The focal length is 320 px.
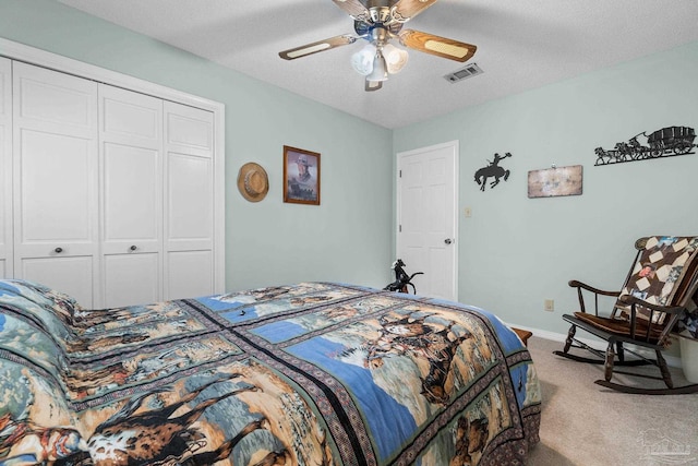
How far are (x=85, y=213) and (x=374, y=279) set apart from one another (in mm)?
3308

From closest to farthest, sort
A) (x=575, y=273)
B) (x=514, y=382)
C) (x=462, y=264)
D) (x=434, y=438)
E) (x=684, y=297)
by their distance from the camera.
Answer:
(x=434, y=438)
(x=514, y=382)
(x=684, y=297)
(x=575, y=273)
(x=462, y=264)

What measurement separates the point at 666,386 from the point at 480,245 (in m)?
1.99

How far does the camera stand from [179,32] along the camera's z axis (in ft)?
8.24

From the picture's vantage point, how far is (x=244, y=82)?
3.19m

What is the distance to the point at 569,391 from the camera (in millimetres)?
2207

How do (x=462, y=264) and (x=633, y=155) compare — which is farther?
(x=462, y=264)

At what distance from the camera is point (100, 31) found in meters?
2.37

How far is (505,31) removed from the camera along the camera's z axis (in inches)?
95.3

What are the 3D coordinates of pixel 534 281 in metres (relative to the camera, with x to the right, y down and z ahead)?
(2.01, 0.52, 3.43)

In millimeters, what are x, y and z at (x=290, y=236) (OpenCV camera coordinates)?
(-660, 37, 3594)

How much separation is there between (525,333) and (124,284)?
119 inches

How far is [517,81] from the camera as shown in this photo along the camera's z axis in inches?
128

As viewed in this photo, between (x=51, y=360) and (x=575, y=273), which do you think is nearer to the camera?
(x=51, y=360)

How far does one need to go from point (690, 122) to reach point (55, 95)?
4852 mm

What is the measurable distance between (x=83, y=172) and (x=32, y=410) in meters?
2.32

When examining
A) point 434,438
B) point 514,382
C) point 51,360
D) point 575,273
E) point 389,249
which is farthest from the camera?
point 389,249

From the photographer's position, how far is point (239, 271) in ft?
10.5

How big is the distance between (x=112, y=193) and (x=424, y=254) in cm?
354

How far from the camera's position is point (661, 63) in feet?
8.84

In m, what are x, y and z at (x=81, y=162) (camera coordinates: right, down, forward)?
(-1.96, -0.52, 2.33)

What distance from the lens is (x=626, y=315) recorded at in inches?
105

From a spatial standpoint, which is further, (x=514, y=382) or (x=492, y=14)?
(x=492, y=14)
